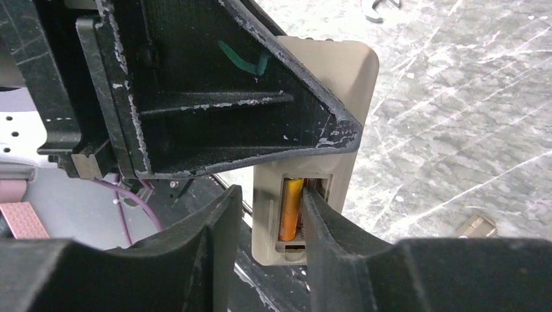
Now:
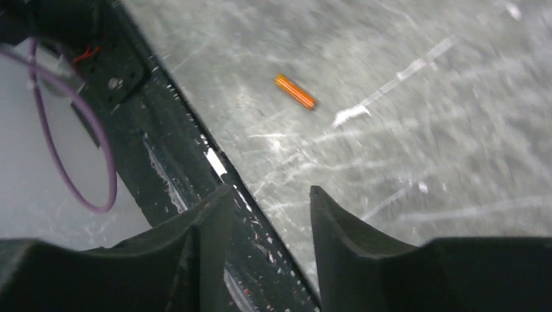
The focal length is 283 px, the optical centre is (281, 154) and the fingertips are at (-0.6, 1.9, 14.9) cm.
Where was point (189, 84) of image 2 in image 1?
[224, 173]
